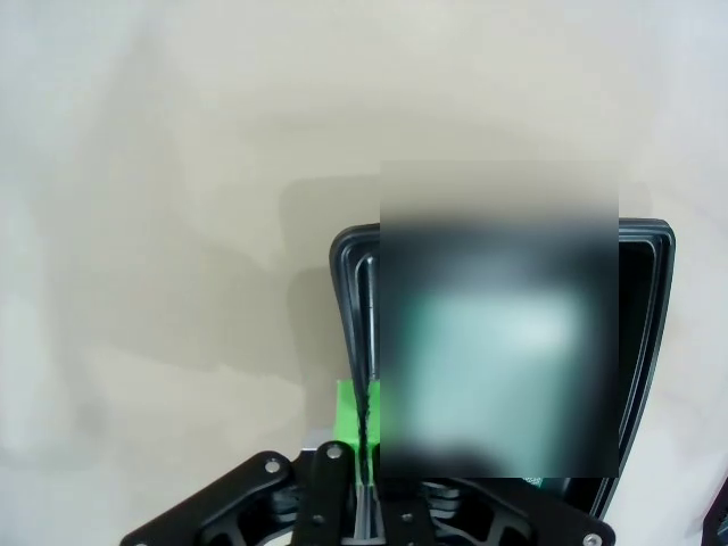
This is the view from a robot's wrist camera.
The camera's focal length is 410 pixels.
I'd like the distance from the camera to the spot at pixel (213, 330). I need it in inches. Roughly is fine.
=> 6 in
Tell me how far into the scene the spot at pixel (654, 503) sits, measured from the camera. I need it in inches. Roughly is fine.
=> 9 in
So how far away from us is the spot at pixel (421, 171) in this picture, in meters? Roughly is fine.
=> 0.15 m
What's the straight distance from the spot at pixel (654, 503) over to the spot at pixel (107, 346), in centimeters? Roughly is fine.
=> 38 cm
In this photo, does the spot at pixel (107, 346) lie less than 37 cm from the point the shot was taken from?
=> yes
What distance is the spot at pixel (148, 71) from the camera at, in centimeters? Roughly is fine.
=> 13 cm
